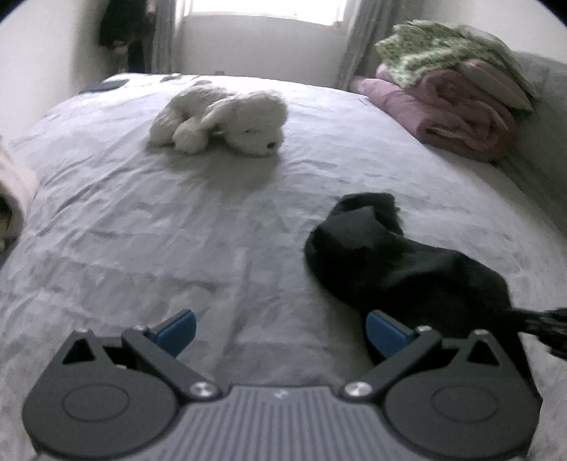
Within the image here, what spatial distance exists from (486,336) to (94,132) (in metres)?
0.772

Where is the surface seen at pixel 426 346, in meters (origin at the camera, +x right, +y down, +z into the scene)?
(0.051, 0.034, 0.079)

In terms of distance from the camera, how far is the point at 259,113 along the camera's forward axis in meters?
0.414

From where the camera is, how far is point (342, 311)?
0.815 feet

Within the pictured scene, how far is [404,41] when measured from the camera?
0.776 meters

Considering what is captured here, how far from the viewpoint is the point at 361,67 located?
1745 millimetres

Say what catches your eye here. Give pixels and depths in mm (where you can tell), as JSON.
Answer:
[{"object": "white plush dog", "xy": [227, 121], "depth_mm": 414}, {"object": "black garment", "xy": [389, 259], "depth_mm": 223}, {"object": "grey bed sheet", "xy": [142, 231], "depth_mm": 284}, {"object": "beige cloth", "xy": [13, 199]}]

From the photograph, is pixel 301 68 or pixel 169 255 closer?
pixel 169 255

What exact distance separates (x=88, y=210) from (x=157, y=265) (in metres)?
0.161

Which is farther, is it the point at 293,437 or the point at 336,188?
the point at 336,188

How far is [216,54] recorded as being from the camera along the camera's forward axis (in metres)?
1.753

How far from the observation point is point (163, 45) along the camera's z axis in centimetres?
154.7

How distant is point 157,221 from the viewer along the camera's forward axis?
301 mm

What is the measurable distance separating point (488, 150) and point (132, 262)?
1185 millimetres

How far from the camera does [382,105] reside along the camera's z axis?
97.1 cm

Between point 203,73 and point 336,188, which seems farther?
point 203,73

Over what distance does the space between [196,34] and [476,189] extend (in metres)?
2.315

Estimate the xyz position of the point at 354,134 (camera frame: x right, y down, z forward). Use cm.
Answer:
(20.0, -31.2, 65.3)
